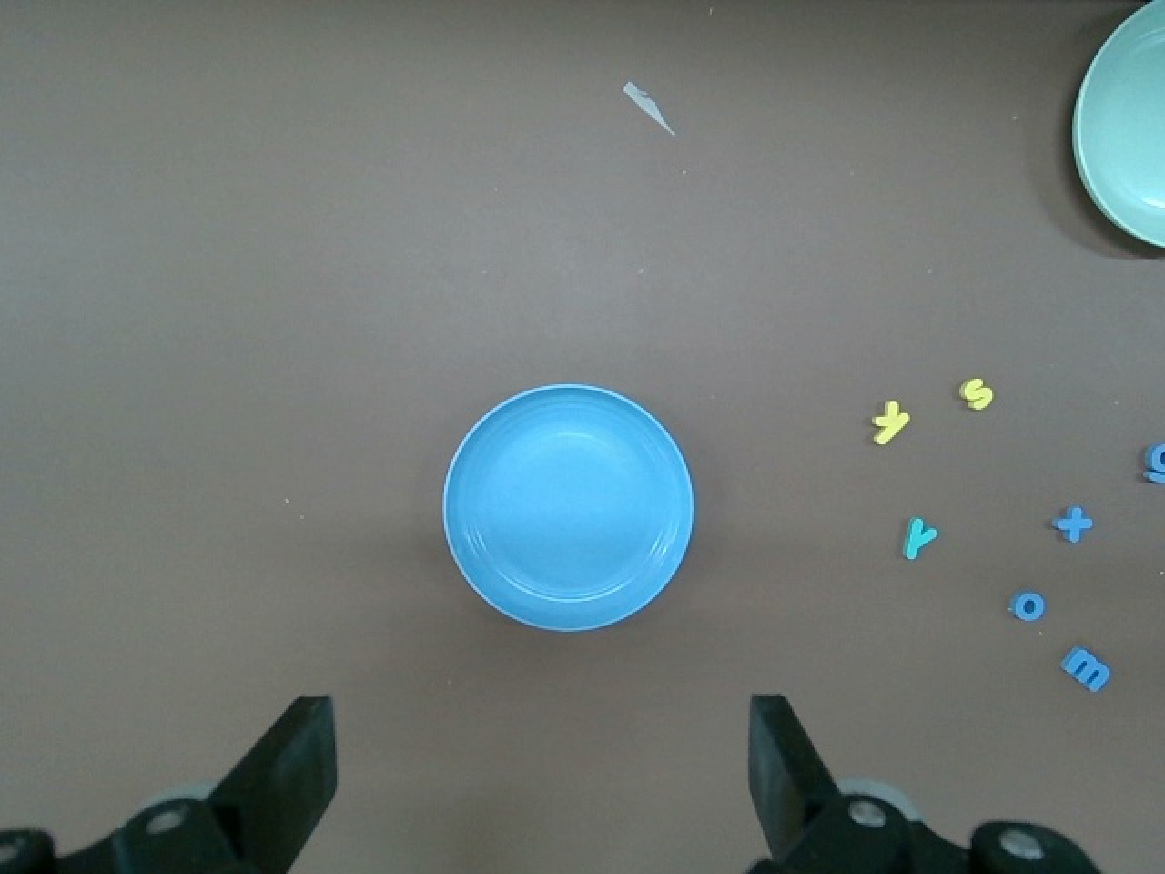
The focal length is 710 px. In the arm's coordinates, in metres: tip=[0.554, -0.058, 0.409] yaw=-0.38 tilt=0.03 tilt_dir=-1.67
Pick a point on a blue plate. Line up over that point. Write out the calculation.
Blue plate: at (568, 483)
Going straight down, the gripper lands at: (571, 462)
Offset right in the image ≈ -0.003 m
Offset up in the image ≈ -0.017 m
Image right, in the arm's axes = (cos(yaw), sin(yaw)) = (cos(-0.38), sin(-0.38)) = (0.929, -0.371)
Image up, in the arm's axes = (-sin(yaw), cos(yaw)) = (0.371, 0.929)
Move = offset right * image right + offset up * image up = -0.003 * (0.929, -0.371) + (-0.017) * (0.371, 0.929) = (-0.009, -0.015) m
New position = tip + move = (0.554, -0.058) + (-0.009, -0.015) = (0.545, -0.073) m
Distance to move = sqrt((-0.009)^2 + (-0.015)^2) = 0.017 m
Lined up to begin with (within 0.02 m)? 0.017 < 0.02, so yes
